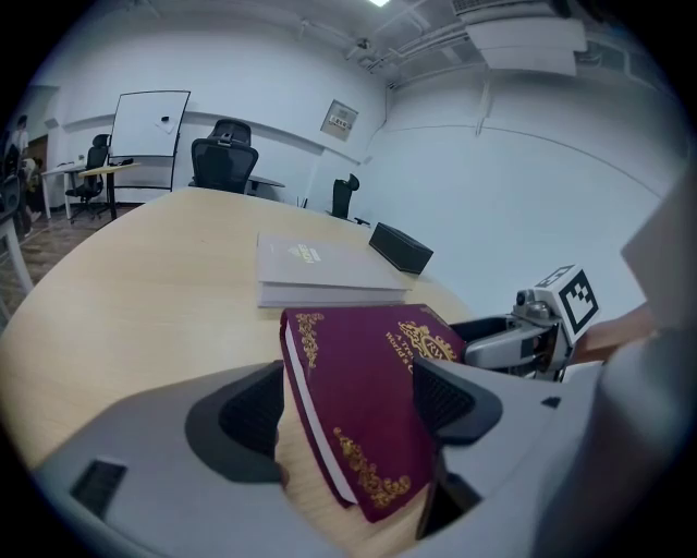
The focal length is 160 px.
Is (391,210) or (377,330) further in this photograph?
(391,210)

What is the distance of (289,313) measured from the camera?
13.2cm

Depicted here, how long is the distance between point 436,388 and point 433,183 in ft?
6.495

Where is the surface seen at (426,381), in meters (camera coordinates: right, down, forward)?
(0.039, 0.051, 0.070)

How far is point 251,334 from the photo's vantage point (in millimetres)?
148

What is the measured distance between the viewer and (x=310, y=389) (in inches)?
3.39

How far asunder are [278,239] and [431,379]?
283 mm

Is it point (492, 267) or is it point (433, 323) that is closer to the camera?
point (433, 323)

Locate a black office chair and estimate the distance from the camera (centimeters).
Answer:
[224, 157], 84.8 centimeters

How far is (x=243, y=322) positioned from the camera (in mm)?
154

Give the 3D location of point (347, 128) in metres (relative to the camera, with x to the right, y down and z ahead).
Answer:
(-0.019, -2.432, 2.059)

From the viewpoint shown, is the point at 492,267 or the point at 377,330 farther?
the point at 492,267

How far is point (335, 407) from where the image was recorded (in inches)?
3.22

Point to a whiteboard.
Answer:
(150, 122)

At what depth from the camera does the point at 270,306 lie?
18.6 cm

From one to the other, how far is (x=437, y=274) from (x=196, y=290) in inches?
65.61

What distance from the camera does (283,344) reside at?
0.149 m

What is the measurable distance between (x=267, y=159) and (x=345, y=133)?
4.261ft

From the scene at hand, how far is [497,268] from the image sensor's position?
1016 mm
